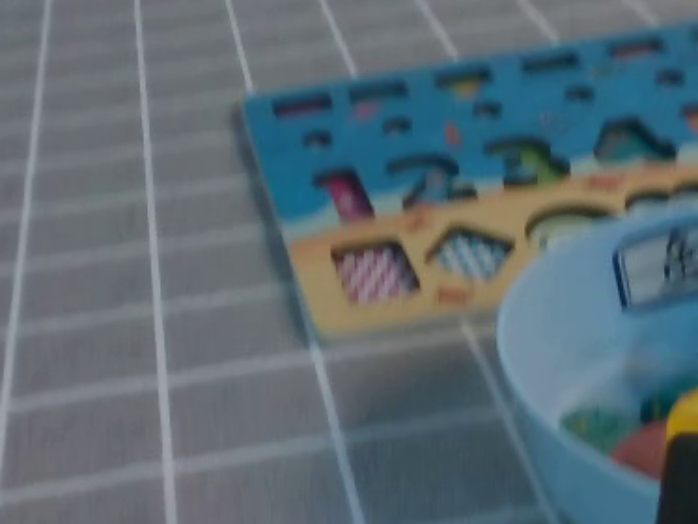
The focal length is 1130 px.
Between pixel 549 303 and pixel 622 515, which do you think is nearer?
pixel 622 515

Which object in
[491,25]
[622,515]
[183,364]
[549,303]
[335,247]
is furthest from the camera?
[491,25]

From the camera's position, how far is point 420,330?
35.8cm

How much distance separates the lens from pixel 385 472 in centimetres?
30.9

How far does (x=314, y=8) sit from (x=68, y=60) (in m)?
0.129

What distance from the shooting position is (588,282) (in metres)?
0.321

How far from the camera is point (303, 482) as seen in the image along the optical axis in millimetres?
308

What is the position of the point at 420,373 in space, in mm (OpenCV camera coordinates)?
(22, 34, 341)

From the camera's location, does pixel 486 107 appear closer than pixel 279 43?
Yes

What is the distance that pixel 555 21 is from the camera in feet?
1.811

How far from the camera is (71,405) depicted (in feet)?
1.129

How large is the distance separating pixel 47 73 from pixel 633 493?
1.315ft

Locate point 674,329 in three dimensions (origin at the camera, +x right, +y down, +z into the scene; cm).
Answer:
(9.3, 1.9, 32.9)

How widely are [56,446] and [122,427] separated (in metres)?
0.019

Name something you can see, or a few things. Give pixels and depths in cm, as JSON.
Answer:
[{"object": "light blue bowl", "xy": [545, 373], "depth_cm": 31.4}]

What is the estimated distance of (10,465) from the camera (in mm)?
325

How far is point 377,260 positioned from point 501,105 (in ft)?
0.396

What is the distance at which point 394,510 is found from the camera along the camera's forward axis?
297mm
